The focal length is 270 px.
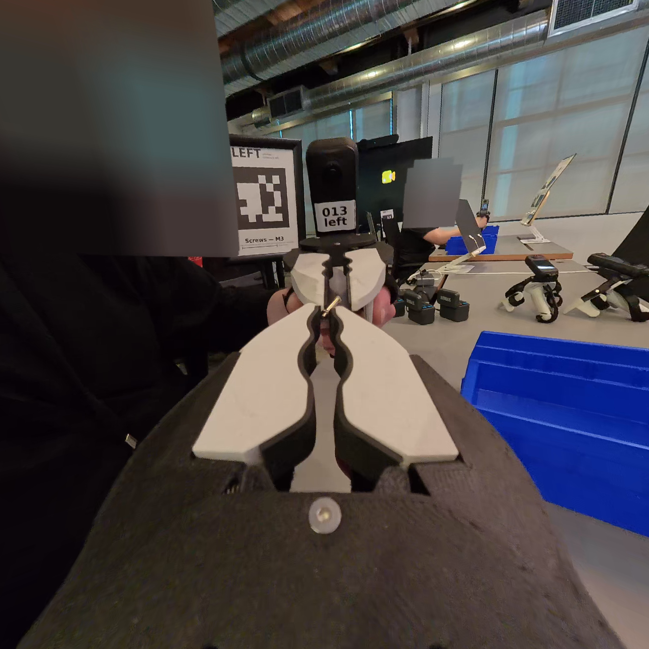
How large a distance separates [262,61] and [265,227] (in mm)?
3626

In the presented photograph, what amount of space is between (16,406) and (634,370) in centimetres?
65.2

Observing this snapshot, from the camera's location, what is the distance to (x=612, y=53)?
3.34 meters

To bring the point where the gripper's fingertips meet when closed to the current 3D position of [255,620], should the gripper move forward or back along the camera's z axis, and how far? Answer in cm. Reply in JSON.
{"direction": "back", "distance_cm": 10.6}

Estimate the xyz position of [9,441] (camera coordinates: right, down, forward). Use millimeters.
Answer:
(-238, 89, 206)

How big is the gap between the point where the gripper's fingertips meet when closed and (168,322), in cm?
33.9

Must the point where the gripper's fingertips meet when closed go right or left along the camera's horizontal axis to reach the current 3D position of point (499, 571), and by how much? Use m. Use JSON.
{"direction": "right", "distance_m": 0.028}

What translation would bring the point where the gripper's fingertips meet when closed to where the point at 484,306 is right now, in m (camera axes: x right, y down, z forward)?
(0.527, -0.052, 0.754)

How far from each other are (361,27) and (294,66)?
0.87 meters

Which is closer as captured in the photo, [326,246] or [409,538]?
[409,538]

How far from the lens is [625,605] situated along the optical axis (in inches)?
7.96

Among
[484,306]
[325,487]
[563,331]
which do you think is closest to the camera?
[325,487]

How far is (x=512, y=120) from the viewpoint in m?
3.91

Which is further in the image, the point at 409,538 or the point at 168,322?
the point at 168,322

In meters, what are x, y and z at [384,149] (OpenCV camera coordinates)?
(0.775, -2.267, 3.535)

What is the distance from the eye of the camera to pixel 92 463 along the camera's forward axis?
9.83 inches

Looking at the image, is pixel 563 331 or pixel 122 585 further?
pixel 563 331

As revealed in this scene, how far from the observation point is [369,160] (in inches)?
143.56

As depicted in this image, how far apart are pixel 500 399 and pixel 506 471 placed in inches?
17.68

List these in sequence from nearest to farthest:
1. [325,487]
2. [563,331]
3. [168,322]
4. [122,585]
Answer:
[122,585]
[325,487]
[168,322]
[563,331]

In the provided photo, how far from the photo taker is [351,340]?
102 mm

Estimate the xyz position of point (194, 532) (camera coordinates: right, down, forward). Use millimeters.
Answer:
(-23, 36, 48)

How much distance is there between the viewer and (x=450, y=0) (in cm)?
241.1

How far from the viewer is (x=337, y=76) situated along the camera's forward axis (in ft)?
13.93

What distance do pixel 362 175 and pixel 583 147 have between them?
3029 millimetres

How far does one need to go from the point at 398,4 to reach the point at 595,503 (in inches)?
148.29

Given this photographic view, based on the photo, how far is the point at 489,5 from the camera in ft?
10.95
